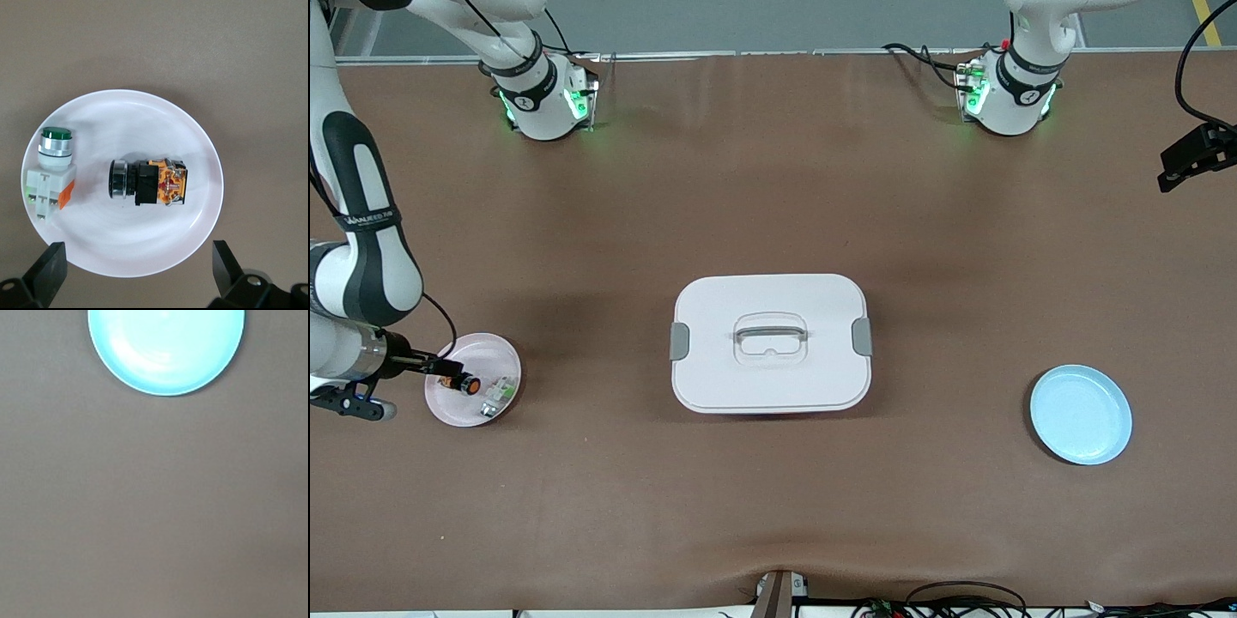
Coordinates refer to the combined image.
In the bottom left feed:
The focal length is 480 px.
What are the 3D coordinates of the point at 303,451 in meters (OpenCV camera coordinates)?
(0.191, -0.017, 0.603)

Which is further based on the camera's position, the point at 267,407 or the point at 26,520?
the point at 26,520

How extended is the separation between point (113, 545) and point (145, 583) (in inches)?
2.72

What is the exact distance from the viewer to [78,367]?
0.63 m

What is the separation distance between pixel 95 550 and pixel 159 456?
156 millimetres

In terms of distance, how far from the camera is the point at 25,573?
0.67 meters

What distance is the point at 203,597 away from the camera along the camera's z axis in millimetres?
644

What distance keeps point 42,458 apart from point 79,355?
5.52 inches

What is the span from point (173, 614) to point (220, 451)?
23.6 centimetres

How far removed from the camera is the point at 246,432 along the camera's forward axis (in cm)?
61.0

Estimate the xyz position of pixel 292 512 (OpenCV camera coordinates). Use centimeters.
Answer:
(18.1, 6.2, 61.3)

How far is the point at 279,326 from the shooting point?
58.9cm

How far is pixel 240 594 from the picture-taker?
0.64m

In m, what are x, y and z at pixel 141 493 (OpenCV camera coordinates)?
(-0.016, 0.039, 0.638)

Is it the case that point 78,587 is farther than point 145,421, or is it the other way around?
point 78,587

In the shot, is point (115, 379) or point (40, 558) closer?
point (115, 379)

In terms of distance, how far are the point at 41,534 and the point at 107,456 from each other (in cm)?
14.1

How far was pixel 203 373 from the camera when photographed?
0.60 metres

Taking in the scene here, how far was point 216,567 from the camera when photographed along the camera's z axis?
636mm

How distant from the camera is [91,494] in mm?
647

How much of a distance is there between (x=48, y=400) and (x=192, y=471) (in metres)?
0.20
